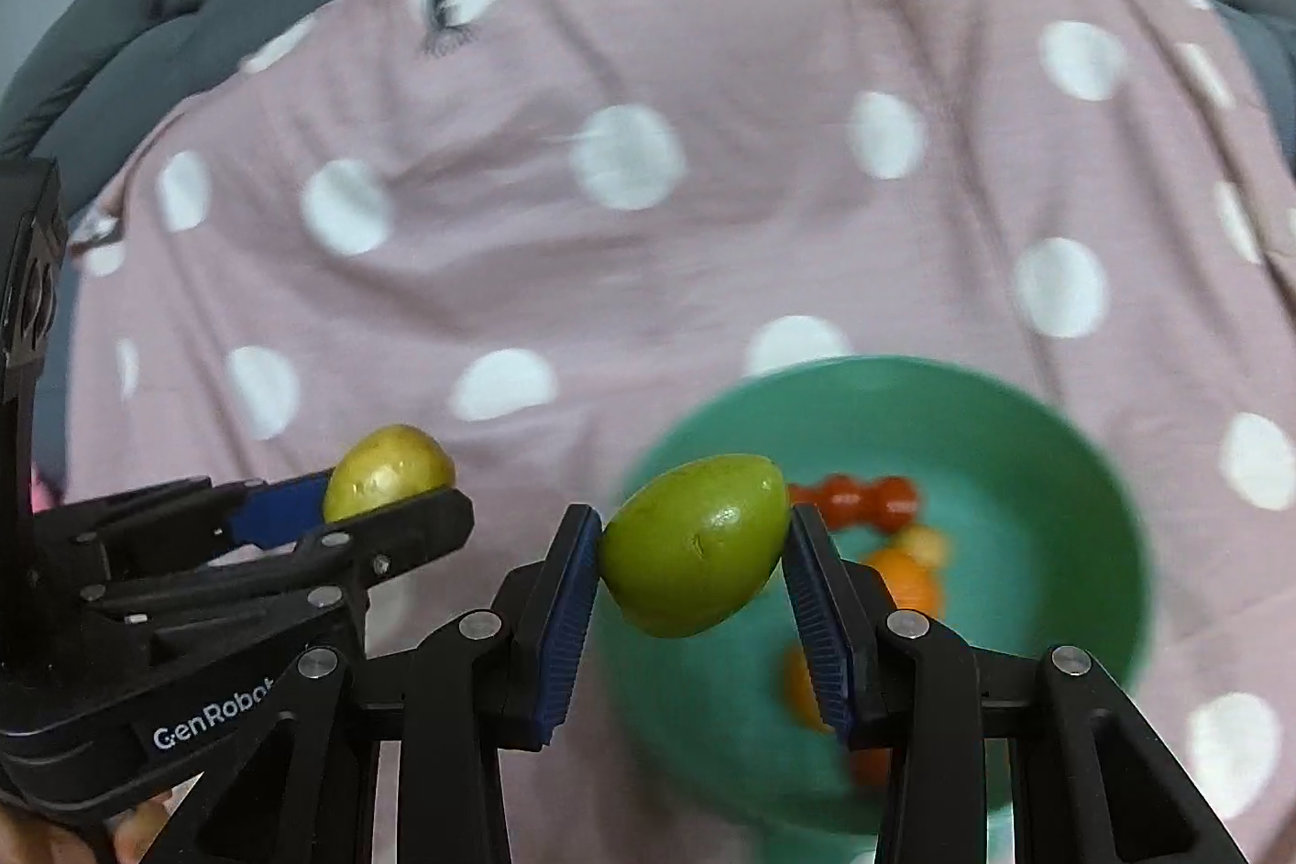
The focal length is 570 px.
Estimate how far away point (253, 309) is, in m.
0.332
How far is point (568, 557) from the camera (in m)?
0.096
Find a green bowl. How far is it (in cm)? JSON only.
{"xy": [1049, 565], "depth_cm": 21.0}
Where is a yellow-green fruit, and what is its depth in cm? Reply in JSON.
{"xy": [693, 544], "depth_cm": 10.1}
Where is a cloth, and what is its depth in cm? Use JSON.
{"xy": [662, 131], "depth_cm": 34.6}
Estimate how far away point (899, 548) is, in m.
0.230
